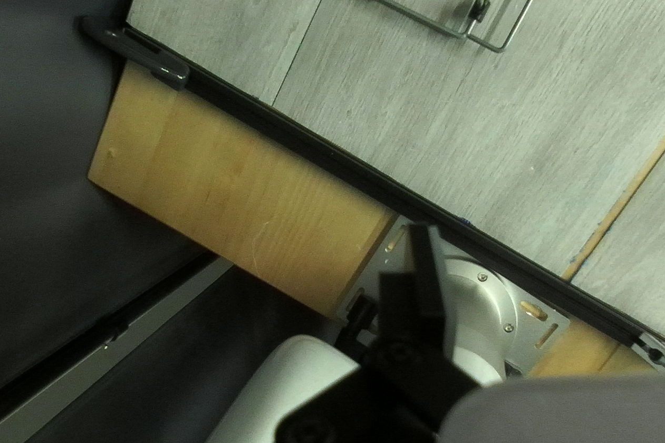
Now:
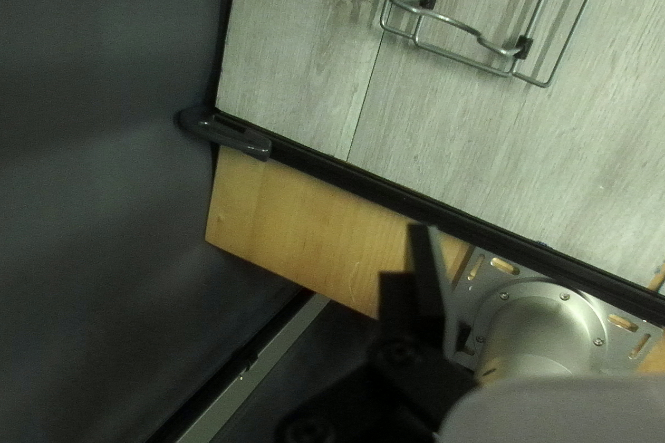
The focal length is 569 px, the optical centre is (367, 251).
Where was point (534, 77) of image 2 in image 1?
[487, 41]
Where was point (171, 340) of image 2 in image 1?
[28, 286]
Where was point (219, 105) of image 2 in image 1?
[131, 21]
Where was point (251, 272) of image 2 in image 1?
[135, 229]
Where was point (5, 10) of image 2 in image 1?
out of view
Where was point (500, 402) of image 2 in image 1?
on the gripper
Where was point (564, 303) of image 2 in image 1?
[481, 284]
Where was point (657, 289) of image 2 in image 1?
[570, 279]
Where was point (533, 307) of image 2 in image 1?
[451, 287]
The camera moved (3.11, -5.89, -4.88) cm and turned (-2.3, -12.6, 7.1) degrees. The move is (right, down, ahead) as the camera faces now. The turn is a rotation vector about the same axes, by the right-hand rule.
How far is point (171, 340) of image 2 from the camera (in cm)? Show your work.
In image 1: (28, 286)
Lens distortion: small
With the camera's turn undone = (28, 286) rotated by (2.3, 12.6, -7.1) degrees = (185, 291)
Shift in y = 291 − 340 = -49 px
Pixels from centre = 291 − 251 = 40 px
Depth = (focal length × move down − pixels from centre × move ahead) ÷ shift = (569 × (-5.89) − 40 × (-4.88)) ÷ (-49) = (-3351.41 − (-195.2)) ÷ (-49) = -3156.21 ÷ (-49) = 64.4 cm
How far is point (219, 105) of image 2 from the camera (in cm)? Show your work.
In image 1: (131, 21)
Lens distortion: small
With the camera's turn undone = (131, 21) rotated by (2.3, 12.6, -7.1) degrees = (239, 33)
Shift in y = 33 − 105 = -72 px
Pixels from centre = 33 − 251 = -218 px
Depth = (focal length × move down − pixels from centre × move ahead) ÷ shift = (569 × (-5.89) − (-218) × (-4.88)) ÷ (-72) = (-3351.41 − 1063.84) ÷ (-72) = -4415.25 ÷ (-72) = 61.3 cm
